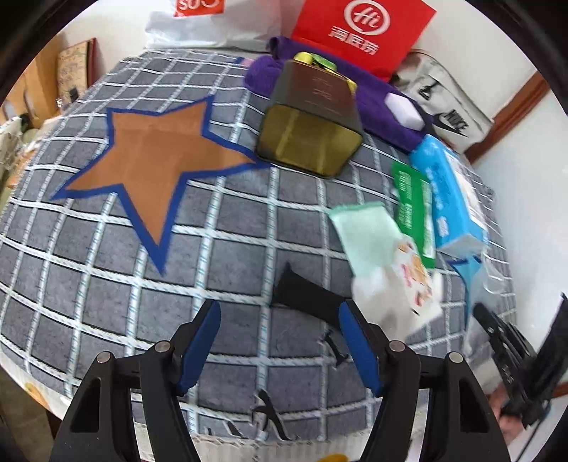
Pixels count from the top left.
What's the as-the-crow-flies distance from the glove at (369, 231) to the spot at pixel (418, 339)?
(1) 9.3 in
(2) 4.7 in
(2)
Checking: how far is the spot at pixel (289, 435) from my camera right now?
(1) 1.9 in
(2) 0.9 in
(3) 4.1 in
(3)
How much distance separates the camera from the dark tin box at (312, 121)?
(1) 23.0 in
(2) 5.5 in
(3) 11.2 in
(2)
